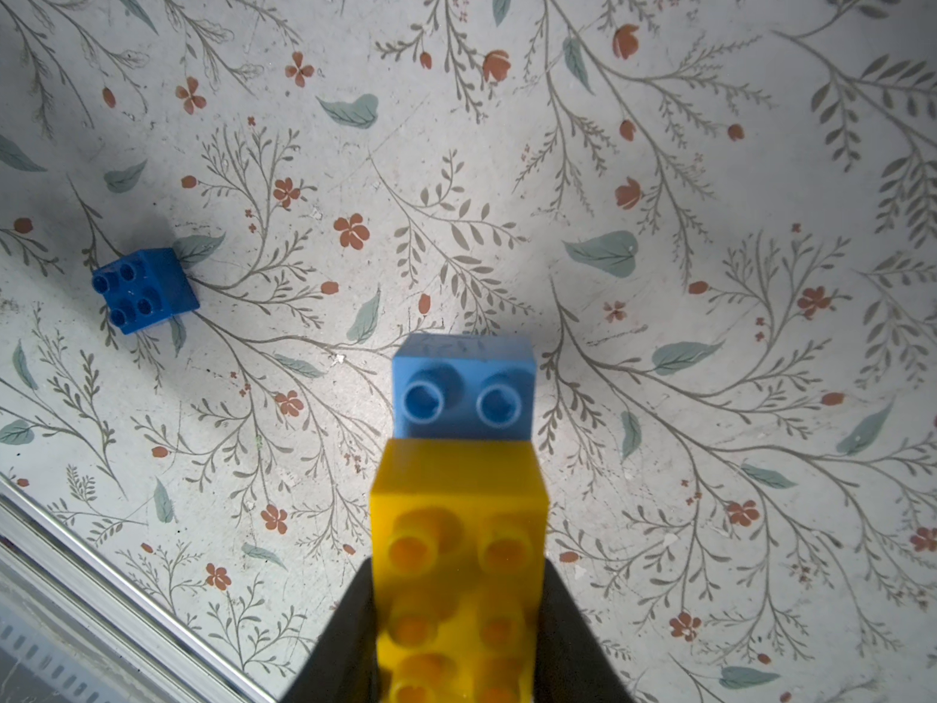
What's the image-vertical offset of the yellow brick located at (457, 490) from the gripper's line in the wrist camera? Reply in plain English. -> A correction of 33 millimetres up.
